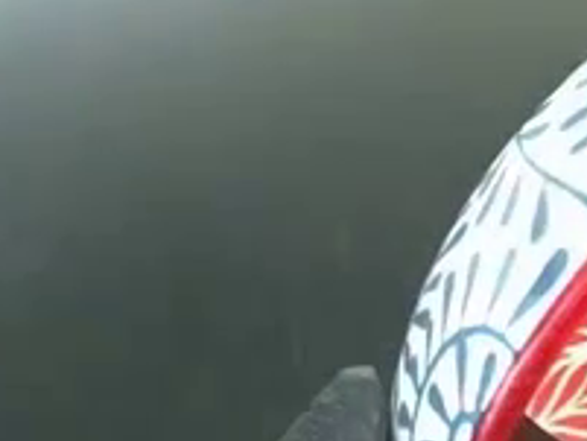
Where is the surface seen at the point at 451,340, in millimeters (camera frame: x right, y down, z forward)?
(14, 11, 85)

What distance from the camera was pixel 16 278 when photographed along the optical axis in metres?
0.256

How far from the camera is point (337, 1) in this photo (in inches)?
11.57

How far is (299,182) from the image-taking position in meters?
0.269

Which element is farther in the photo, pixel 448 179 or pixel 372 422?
pixel 448 179

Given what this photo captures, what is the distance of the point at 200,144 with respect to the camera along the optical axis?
0.896 ft

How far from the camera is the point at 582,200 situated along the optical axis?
78mm

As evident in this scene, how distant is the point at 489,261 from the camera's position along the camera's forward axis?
8.6cm

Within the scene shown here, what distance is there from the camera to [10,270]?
257 millimetres

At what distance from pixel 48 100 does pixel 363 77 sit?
0.093 metres

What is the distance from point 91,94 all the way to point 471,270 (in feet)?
0.687

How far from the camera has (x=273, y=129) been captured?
276mm

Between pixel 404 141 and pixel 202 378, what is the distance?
89mm

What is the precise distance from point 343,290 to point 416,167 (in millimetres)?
43

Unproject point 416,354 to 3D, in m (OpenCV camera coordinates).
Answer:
(0.012, 0.013, 0.092)

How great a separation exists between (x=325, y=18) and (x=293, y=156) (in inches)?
1.90

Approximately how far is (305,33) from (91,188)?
0.080 meters

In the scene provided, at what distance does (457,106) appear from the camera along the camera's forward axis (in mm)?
279

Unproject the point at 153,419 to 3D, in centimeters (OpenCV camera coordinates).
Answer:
(-3.6, 5.1, 24.1)

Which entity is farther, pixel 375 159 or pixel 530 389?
pixel 375 159
